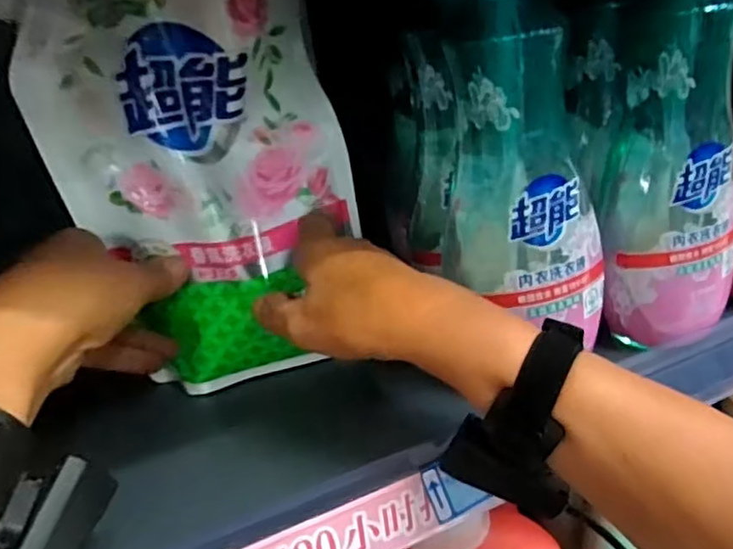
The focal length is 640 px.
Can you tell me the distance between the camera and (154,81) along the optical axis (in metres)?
0.41

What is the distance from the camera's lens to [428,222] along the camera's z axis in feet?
1.42

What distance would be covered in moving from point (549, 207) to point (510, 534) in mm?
263

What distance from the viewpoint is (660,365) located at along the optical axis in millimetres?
397

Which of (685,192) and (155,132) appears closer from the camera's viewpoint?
(685,192)

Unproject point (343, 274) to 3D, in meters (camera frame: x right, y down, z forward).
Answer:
(-0.008, 0.002, 0.334)

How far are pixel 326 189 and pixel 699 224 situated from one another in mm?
249

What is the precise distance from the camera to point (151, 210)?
0.44 m

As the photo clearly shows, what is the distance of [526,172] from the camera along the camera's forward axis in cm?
35.7

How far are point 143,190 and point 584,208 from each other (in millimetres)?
266

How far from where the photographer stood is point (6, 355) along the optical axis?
11.61 inches

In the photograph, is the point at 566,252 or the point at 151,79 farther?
the point at 151,79

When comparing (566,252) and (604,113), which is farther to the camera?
(604,113)

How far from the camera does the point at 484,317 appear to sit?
0.29 m

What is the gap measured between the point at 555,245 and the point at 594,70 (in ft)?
0.45

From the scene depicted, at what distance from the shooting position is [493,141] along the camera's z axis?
0.35 m

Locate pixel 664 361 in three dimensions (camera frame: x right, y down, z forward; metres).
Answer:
(0.201, 0.058, 0.397)

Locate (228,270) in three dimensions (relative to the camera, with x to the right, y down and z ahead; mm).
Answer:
(-81, 1, 438)

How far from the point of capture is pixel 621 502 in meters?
0.26

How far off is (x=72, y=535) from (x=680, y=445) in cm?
27.1

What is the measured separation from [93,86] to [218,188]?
81mm
